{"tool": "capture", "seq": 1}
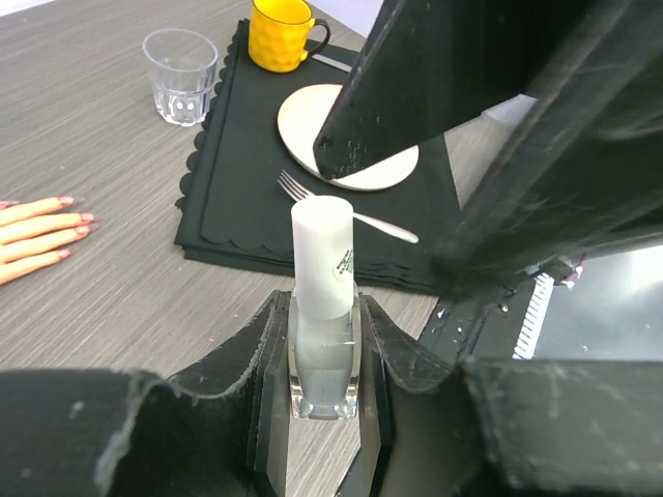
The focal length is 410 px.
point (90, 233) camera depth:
417 mm
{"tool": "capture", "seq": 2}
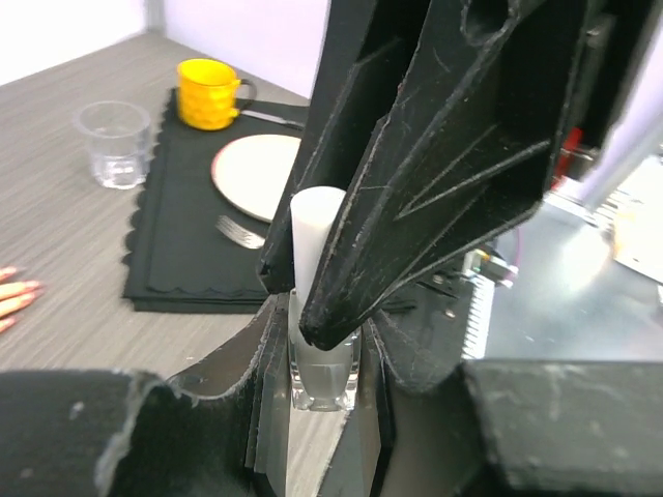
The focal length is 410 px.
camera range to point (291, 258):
110 mm
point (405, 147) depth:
83 mm
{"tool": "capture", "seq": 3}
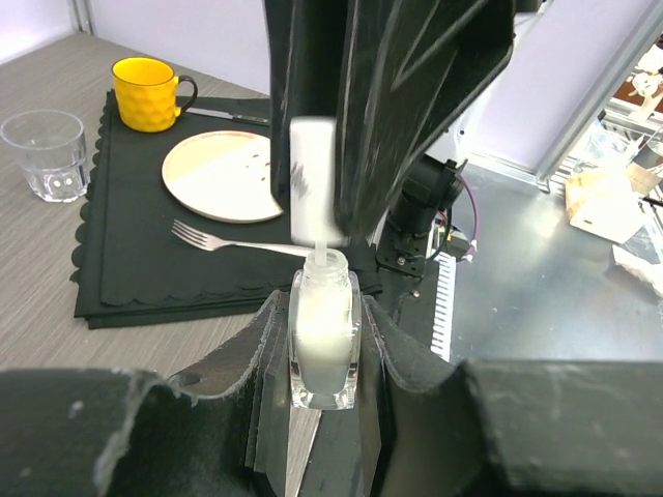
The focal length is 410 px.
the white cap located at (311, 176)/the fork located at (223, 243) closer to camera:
the white cap
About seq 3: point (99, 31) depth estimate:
872 mm
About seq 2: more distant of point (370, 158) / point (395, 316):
point (395, 316)
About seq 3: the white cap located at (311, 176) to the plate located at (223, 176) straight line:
538 mm
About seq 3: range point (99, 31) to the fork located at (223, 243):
689 mm
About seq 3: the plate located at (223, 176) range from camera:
603 mm
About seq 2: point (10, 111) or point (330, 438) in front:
point (330, 438)
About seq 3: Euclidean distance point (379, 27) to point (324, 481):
385 mm
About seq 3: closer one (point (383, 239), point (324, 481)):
point (324, 481)
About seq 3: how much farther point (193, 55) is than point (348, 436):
449 mm
